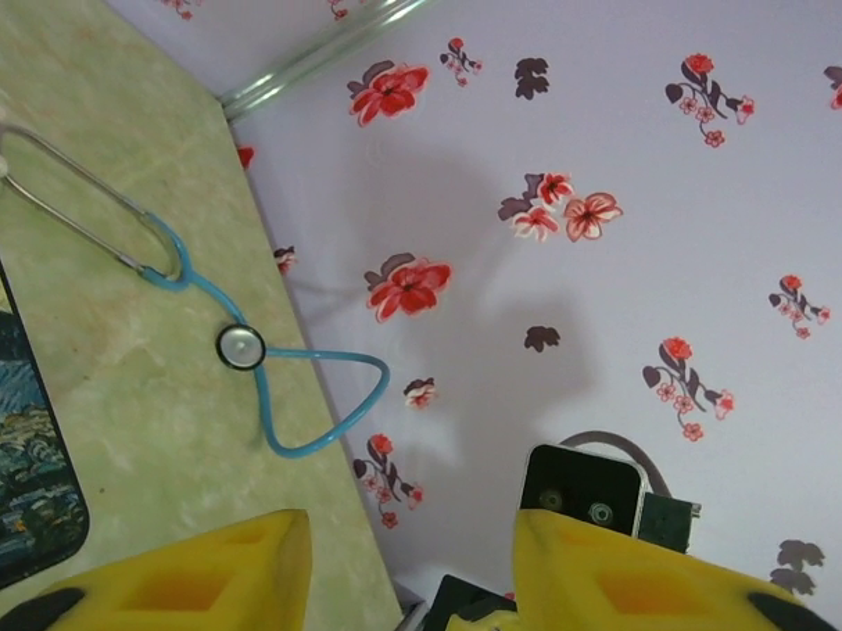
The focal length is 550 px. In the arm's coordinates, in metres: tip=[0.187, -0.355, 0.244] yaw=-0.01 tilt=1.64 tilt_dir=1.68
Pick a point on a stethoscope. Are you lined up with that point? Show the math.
Stethoscope: pixel (243, 350)
Going straight down, the gripper lands: left of the image
Error right in the image ≈ 0.045 m
Error up in the image ≈ 0.379 m
Image right, in the arm's axes = (cos(yaw), sin(yaw)) = (cos(-0.01), sin(-0.01)) = (1.000, -0.010)
Image up, in the arm's axes = (-sin(yaw), cos(yaw)) = (0.010, 1.000)
Move = error right × image right + error up × image up = 0.045 × (1.000, -0.010) + 0.379 × (0.010, 1.000) = (0.049, 0.379) m
Target = tip + move = (0.187, -0.355) + (0.049, 0.379) = (0.236, 0.024) m
Length of the move = √(0.049² + 0.379²) = 0.382 m
Lined up (within 0.02 m)? 0.382 ≥ 0.02, so no
